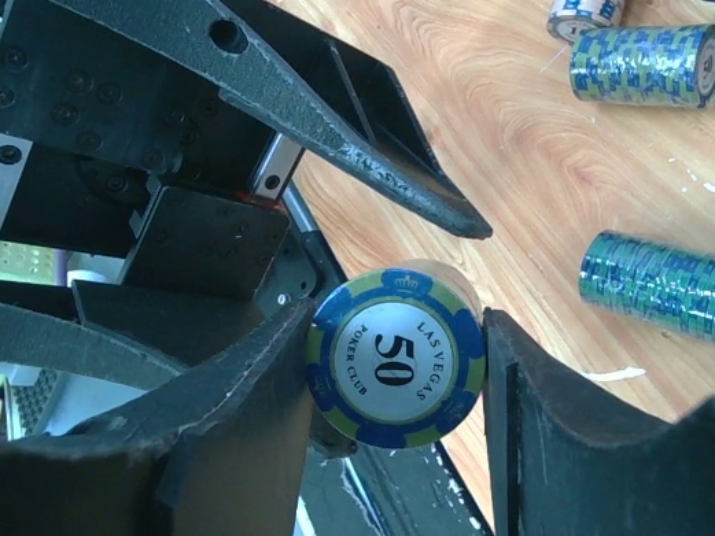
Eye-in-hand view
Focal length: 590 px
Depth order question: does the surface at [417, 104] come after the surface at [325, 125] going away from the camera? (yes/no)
Yes.
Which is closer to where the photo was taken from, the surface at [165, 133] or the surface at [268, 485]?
The surface at [268, 485].
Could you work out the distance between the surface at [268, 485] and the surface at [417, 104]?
368 millimetres.
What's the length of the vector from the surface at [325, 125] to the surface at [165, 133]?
57 millimetres.
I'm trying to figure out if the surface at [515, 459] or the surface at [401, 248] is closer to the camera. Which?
The surface at [515, 459].
